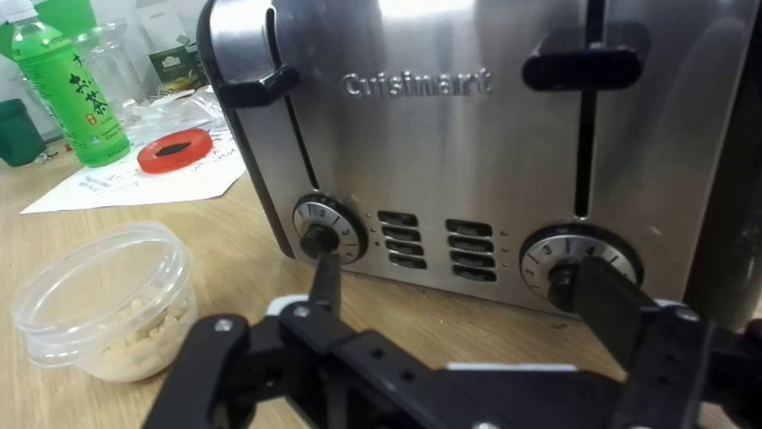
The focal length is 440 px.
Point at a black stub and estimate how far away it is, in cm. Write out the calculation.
Position in the image: (170, 149)
Edges: (155, 154), (190, 144)
Apparent size = sqrt((190 - 155)^2 + (154 - 144)^2) = 36 px
Physical size ≈ 4.1 cm
Depth = focal length * physical size / apparent size = 440 * 4.1 / 36 = 50.1 cm
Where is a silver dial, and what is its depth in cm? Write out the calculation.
Position in the image: (313, 212)
Edges: (296, 206), (364, 248)
Apparent size = sqrt((364 - 296)^2 + (248 - 206)^2) = 80 px
Physical size ≈ 4.6 cm
Depth = focal length * physical size / apparent size = 440 * 4.6 / 80 = 25.3 cm
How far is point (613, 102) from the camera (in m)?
0.150
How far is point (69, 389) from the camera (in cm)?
25.5
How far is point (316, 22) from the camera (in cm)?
18.9
